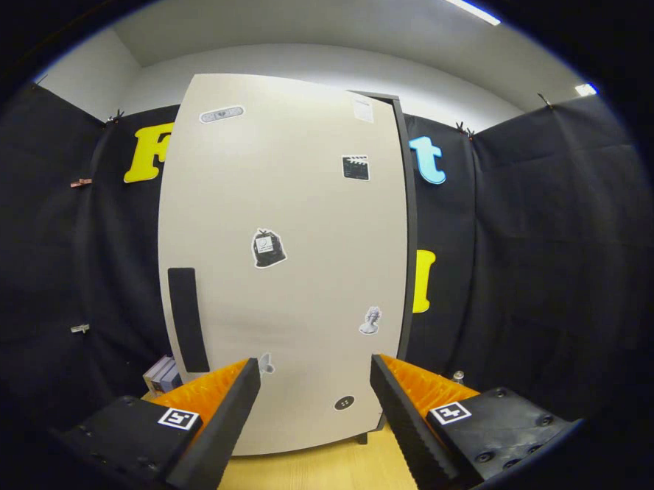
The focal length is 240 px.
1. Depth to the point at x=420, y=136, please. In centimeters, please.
99cm
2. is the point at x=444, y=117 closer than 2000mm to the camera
yes
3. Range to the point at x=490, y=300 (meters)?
0.90m
